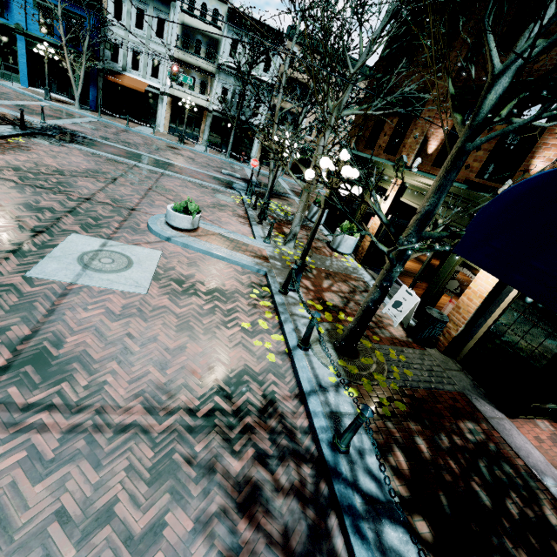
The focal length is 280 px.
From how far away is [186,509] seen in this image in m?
2.96

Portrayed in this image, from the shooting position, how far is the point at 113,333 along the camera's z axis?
15.2ft

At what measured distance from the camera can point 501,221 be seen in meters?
3.06

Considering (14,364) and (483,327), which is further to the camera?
(483,327)

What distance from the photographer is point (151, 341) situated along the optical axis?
4746mm

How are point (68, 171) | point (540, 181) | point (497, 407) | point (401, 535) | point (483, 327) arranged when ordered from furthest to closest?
point (68, 171)
point (483, 327)
point (497, 407)
point (401, 535)
point (540, 181)

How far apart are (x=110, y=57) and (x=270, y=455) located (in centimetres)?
3250

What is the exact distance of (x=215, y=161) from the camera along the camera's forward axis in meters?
23.2

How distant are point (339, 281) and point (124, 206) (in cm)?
759

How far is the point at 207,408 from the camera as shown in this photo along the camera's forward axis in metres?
4.02

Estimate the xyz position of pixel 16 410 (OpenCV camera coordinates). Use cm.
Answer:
(-304, 153, 324)

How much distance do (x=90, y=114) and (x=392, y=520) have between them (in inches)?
1163

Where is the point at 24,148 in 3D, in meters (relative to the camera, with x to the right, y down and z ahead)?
(-9.95, -5.10, 10.92)

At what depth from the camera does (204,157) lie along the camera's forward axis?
22844 mm

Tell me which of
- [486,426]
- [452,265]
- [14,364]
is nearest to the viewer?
[14,364]

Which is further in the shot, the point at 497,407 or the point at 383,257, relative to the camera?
the point at 383,257

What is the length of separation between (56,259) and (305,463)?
239 inches

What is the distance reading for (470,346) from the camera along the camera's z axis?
274 inches

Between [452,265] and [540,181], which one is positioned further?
[452,265]

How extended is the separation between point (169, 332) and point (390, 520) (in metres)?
4.23

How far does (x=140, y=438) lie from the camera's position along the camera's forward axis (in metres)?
3.41

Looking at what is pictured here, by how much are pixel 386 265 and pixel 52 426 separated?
17.5ft

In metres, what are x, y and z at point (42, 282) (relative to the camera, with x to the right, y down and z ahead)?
(-4.32, 0.07, 5.09)
